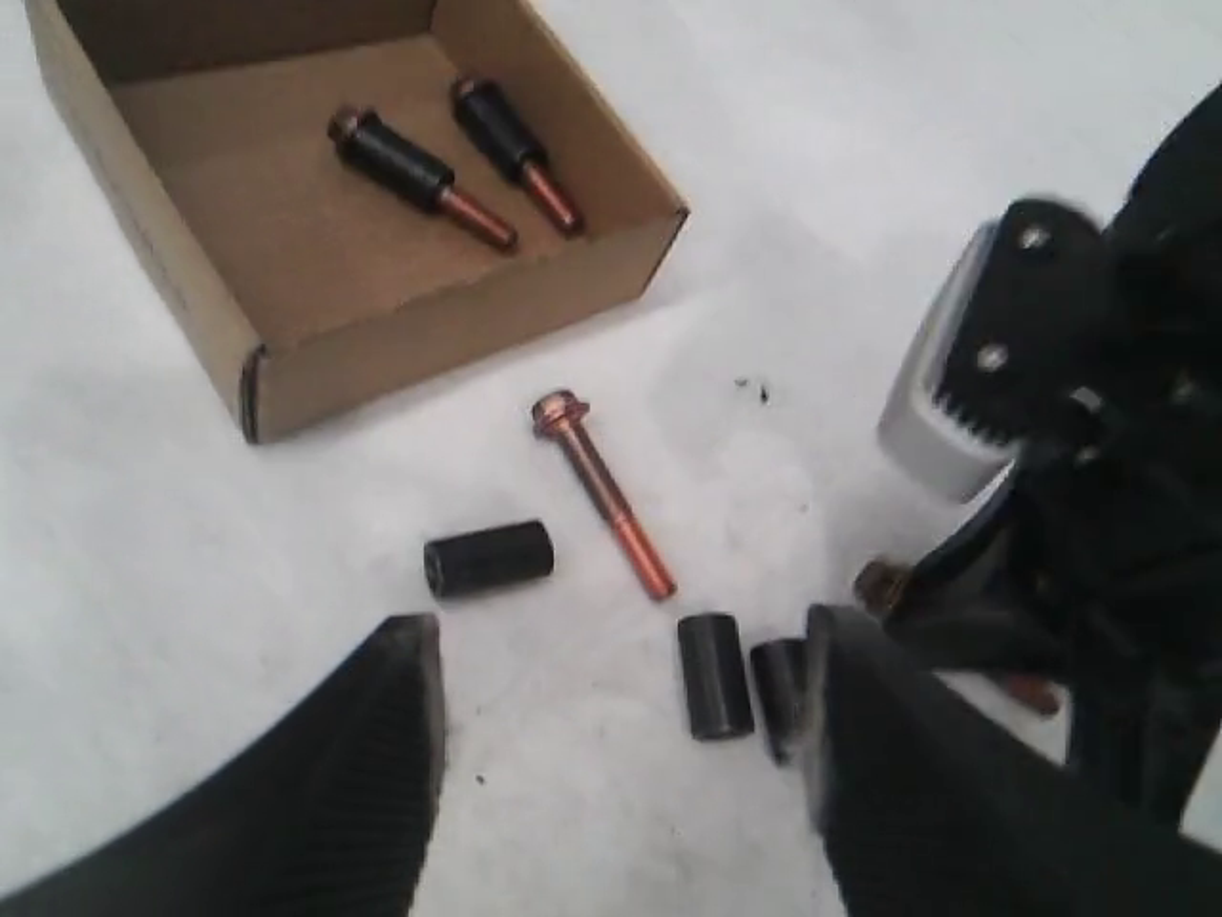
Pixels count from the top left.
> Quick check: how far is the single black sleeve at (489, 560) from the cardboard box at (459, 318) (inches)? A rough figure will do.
It's about 3 in.
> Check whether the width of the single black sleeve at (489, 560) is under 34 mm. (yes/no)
yes
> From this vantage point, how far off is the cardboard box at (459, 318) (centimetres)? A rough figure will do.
I'd estimate 27 cm.
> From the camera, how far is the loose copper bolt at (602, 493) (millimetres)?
Its depth is about 285 mm.
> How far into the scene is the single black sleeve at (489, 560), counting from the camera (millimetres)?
Looks like 256 mm.
